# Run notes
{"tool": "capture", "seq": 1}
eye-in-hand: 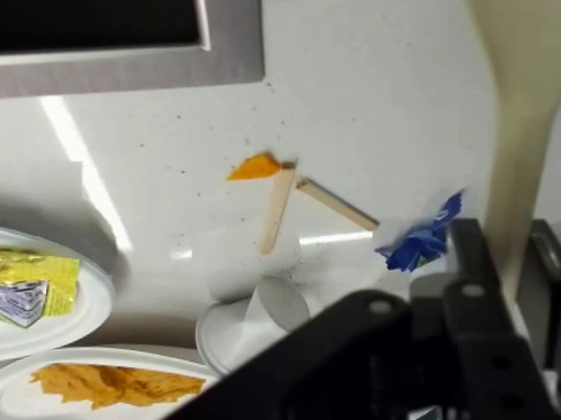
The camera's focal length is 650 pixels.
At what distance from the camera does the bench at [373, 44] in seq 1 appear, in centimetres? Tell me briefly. Estimated at 21.0 cm.
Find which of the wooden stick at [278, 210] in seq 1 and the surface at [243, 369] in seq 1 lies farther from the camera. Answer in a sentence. The wooden stick at [278, 210] in seq 1 is further.
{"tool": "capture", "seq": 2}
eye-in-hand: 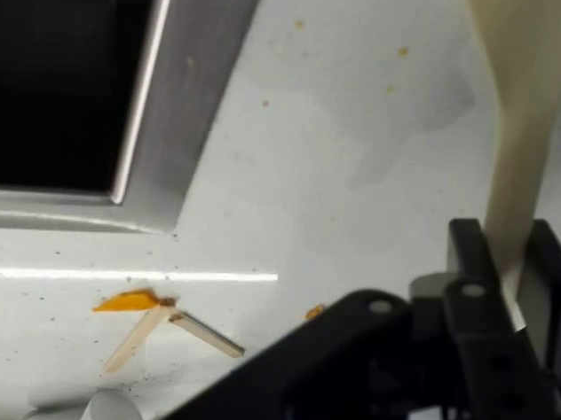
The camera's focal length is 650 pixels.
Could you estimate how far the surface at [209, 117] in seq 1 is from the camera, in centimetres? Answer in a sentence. It's 23.5 cm away.
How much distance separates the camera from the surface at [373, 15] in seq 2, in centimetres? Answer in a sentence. I'd say 13.4 cm.
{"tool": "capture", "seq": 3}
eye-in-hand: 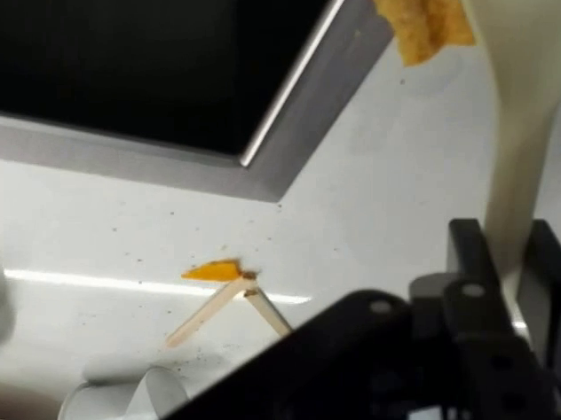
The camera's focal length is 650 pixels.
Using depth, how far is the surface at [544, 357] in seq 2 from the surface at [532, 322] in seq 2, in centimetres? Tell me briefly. About 1.3 cm, straight-line.
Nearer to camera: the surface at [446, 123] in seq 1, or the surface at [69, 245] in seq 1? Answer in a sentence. The surface at [446, 123] in seq 1 is the nearer one.
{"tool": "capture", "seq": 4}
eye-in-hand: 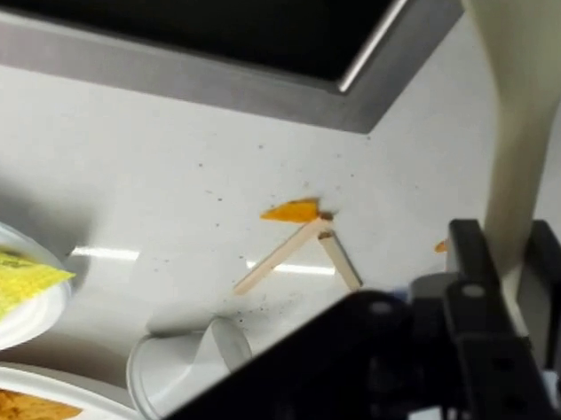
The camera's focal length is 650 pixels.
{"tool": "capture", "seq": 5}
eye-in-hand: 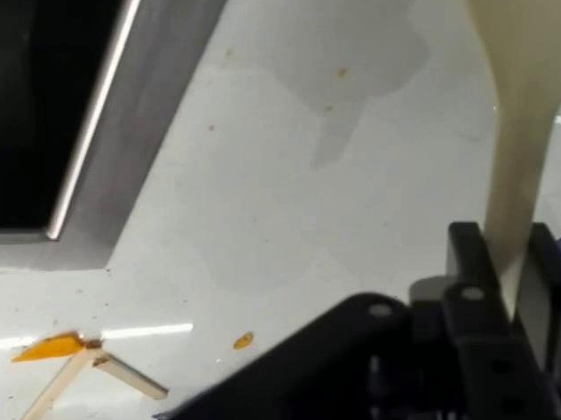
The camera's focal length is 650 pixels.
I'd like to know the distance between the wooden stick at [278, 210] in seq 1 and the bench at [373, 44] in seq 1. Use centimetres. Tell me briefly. Estimated: 10.5 cm.
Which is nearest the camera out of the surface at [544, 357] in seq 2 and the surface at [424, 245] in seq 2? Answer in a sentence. The surface at [544, 357] in seq 2 is closer.
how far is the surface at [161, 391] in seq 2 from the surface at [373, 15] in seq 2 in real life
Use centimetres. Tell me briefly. Best guess: 26.2 cm.
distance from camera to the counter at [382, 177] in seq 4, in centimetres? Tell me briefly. 22.9 cm or so.
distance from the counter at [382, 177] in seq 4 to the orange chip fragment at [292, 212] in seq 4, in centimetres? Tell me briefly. Close to 3.7 cm.
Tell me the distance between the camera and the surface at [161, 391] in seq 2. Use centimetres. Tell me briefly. About 34.5 cm from the camera.
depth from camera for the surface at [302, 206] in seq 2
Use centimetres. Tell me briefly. Somewhere near 19.9 cm.
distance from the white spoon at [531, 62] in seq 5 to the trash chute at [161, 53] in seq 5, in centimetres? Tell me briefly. Around 7.8 cm, point to point.
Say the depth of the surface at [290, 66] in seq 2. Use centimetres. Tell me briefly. Estimated at 14.5 cm.
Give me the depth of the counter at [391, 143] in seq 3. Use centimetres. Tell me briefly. Estimated at 19.1 cm.
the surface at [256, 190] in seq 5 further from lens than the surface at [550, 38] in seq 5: Yes.
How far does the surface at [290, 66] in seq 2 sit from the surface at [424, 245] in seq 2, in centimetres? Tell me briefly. About 11.0 cm apart.
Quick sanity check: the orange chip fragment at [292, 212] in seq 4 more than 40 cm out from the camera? No.
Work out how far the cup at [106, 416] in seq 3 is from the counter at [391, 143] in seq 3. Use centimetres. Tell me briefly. 20.9 cm
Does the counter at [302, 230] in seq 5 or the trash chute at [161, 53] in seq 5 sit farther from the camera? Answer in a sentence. My answer is the counter.
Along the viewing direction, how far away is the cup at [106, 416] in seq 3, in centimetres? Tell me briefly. Around 32.3 cm.
